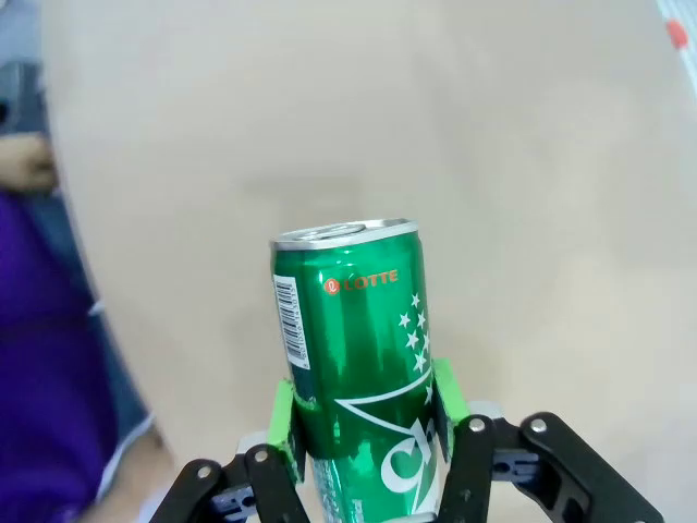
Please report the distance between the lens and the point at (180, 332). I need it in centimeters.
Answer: Roughly 28.7 cm
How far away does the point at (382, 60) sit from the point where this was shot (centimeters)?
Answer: Roughly 25.6 cm
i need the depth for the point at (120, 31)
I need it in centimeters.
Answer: Roughly 25.2 cm
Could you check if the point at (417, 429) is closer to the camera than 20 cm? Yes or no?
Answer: Yes
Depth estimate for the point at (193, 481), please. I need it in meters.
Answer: Roughly 0.090 m
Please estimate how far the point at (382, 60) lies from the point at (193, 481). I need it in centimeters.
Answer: Roughly 27.3 cm
